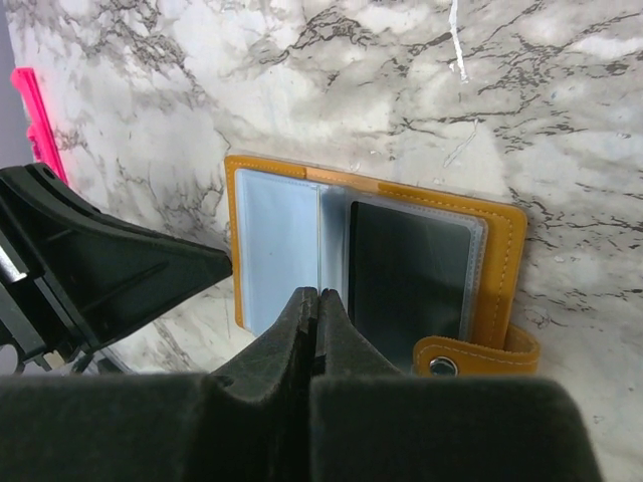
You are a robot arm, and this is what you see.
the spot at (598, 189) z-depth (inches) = 4.8
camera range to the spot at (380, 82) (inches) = 6.6
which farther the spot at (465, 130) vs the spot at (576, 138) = spot at (465, 130)
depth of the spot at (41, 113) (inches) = 17.7
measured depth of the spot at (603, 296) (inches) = 5.1
